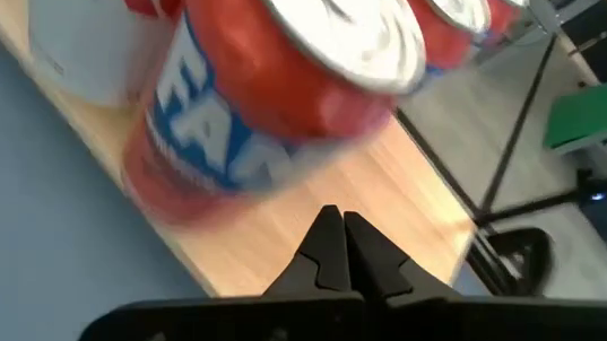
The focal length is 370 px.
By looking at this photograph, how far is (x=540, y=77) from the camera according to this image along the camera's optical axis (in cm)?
222.4

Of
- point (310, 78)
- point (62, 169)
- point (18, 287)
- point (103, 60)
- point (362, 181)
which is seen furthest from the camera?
point (362, 181)

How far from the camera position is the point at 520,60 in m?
2.235

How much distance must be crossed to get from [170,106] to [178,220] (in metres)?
0.068

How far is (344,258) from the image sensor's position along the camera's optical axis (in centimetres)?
7.5

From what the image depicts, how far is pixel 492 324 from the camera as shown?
36 millimetres

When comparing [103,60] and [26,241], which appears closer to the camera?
[103,60]

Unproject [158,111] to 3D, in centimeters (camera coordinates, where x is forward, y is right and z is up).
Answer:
(12.6, -5.0, 2.1)

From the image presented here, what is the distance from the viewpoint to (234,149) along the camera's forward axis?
0.114 m

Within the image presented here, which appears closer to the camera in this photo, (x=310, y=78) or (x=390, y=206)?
(x=310, y=78)

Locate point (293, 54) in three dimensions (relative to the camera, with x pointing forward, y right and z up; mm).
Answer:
(89, -2, 28)

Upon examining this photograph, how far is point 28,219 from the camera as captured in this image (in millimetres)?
188

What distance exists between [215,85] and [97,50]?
74 mm

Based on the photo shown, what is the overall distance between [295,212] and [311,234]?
13.8 cm

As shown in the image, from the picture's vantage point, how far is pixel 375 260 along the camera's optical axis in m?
0.073

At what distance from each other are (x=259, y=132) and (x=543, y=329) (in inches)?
3.25

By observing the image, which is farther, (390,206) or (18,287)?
(390,206)

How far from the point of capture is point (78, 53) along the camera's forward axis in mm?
146

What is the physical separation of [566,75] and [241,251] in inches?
108.57

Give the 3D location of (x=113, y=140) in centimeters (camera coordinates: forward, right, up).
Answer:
(17.8, -9.2, 1.5)

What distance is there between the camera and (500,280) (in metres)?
0.338

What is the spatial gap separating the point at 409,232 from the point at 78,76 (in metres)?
0.222

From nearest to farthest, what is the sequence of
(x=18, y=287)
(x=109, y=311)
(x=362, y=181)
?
(x=109, y=311), (x=18, y=287), (x=362, y=181)
